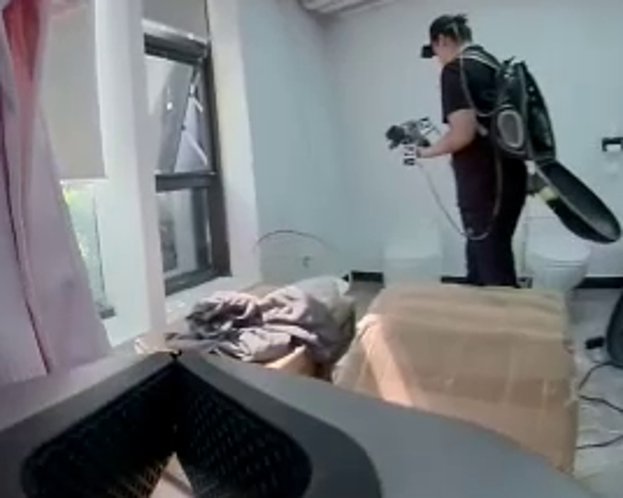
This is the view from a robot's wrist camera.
What's the range from the camera to point column 112, row 299? (Unit: feet) -> 4.9
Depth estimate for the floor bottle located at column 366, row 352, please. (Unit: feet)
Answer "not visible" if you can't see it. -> not visible
